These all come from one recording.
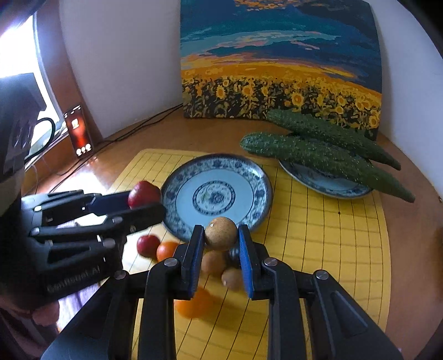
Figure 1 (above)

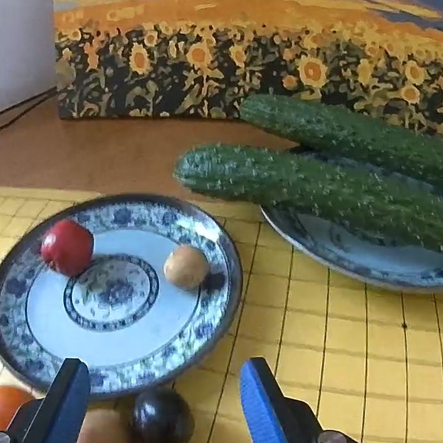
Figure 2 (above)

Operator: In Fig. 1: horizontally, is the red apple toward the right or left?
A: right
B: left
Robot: B
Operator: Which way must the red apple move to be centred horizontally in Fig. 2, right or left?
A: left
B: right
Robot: B
